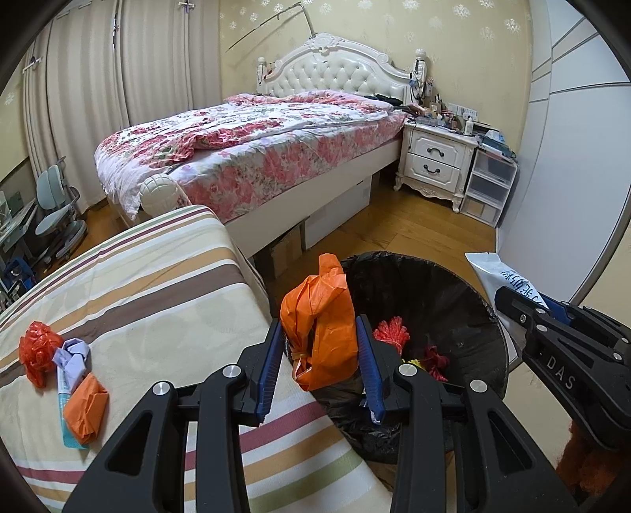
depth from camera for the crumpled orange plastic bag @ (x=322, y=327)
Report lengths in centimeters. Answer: It's about 10.9 centimeters away.
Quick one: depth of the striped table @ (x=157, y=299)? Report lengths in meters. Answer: 0.186 meters, roughly.
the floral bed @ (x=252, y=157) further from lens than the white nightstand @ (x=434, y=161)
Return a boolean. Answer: False
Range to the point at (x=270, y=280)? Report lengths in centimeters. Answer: Roughly 104.9 centimeters from the viewpoint.
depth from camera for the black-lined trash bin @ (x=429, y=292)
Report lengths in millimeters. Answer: Around 333 millimeters.
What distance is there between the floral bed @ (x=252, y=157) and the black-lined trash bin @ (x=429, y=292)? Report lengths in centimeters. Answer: They're about 57.7 centimeters apart.
